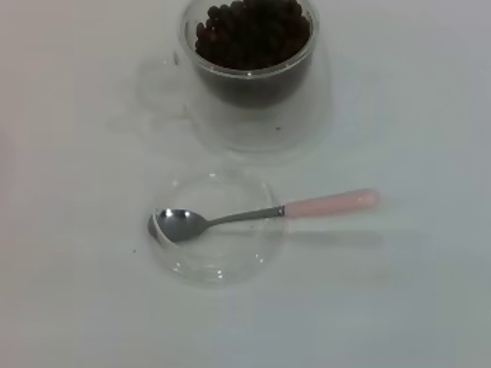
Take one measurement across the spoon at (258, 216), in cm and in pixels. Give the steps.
Physical size ~ 14.0 cm
Edges: (159, 227), (375, 205)
Size in the image = sqrt((375 - 159)**2 + (227 - 205)**2) = 217 px
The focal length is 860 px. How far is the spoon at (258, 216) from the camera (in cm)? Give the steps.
Depth = focal length * physical size / size in the image = 860 * 14.0 / 217 = 55.5 cm
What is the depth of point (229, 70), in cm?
52.0
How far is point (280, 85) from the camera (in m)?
0.536
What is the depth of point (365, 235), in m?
0.553
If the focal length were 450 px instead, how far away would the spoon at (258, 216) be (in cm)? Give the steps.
Depth = focal length * physical size / size in the image = 450 * 14.0 / 217 = 29.0 cm
